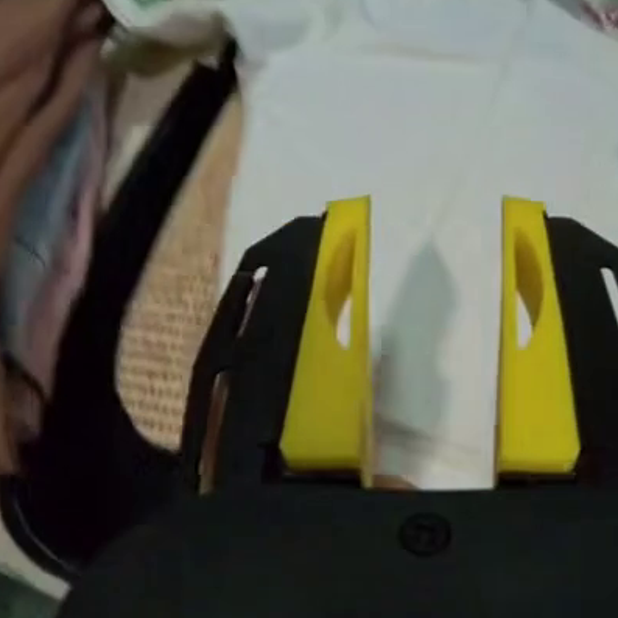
what is distance of the spot at x=612, y=215 to the camera

37.4 centimeters

what is distance of the spot at x=509, y=126 to the camera

45.0 centimeters

what is distance of the spot at x=125, y=318 to the camera

36.8 centimeters

what is distance of the spot at x=422, y=148 to the camera

43.6 centimeters

what is distance of the spot at x=397, y=189 to the camera

41.1 centimeters

what is distance of the spot at x=486, y=59 to the camera

53.5 centimeters

So how far away from us is the spot at x=433, y=374 in this picture?

31.4 centimeters

how far is it the spot at x=397, y=189 to the spot at x=509, y=126

18.3 centimeters

